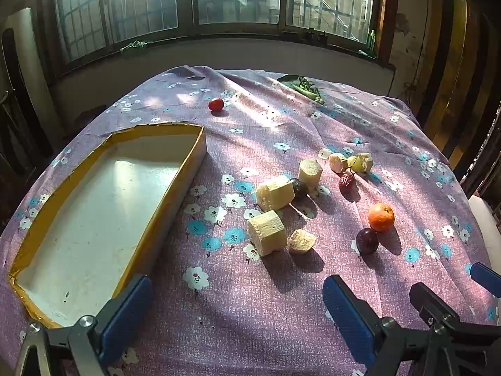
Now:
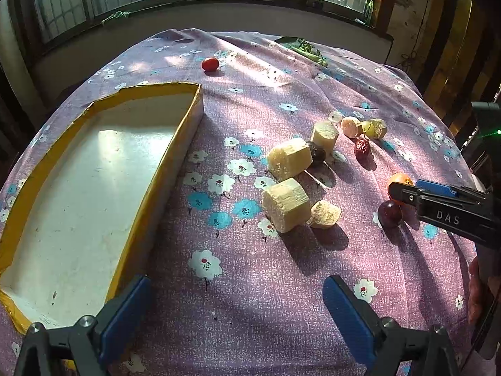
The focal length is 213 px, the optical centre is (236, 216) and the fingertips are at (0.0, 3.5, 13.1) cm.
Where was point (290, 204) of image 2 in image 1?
[267, 231]
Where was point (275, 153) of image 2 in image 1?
[261, 189]
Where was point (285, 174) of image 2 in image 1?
[270, 207]
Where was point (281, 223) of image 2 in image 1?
[260, 248]
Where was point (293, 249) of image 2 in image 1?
[272, 271]
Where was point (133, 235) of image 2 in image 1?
[139, 249]
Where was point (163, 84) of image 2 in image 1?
[172, 124]
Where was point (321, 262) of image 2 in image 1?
[296, 282]
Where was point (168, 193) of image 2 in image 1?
[171, 221]
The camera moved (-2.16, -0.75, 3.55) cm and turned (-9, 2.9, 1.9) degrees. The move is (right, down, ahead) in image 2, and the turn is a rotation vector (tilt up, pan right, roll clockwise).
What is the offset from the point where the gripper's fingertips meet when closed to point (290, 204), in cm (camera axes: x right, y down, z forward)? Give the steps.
Same point in image 1: (267, 231)
Lens distortion: small
Corrected for the turn = (267, 231) rotated by (9, -2.9, -1.9) degrees = (256, 197)
Shift in x = 256 - 290 = -34 px
Pixels from centre = 256 - 236 = 20 px
Depth = (focal length × move right - pixels from centre × move ahead) / shift = (213 × (-2.16) - 20 × 3.55) / (-34) = (-460.08 - 71) / (-34) = -531.08 / (-34) = 15.6 cm
Right of the camera = (x - centre x) × depth / focal length = (290 - 236) × 15.6 / 213 = 4.0 cm
Down from the camera = (y - centre y) × depth / focal length = (204 - 216) × 15.6 / 213 = -0.9 cm
From the fingertips = (right, down, depth) - fingertips = (4.0, -0.9, 15.6) - (0.0, 3.5, 13.1) = (4.0, -4.4, 2.5) cm
Is that point where the fingertips would close? no
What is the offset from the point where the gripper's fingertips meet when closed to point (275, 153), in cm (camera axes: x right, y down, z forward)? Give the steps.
Same point in image 1: (261, 189)
Lens distortion: small
Corrected for the turn = (261, 189) rotated by (9, -2.9, -1.9) degrees = (249, 154)
Shift in x = 249 - 275 = -26 px
Pixels from centre = 249 - 236 = 13 px
Depth = (focal length × move right - pixels from centre × move ahead) / shift = (213 × (-2.16) - 13 × 3.55) / (-26) = (-460.08 - 46.15) / (-26) = -506.23 / (-26) = 19.5 cm
Right of the camera ≈ 3.8 cm
Down from the camera ≈ -6.0 cm
From the fingertips = (right, down, depth) - fingertips = (3.8, -6.0, 19.5) - (0.0, 3.5, 13.1) = (3.8, -9.5, 6.4) cm
Is that point where the fingertips would close? no
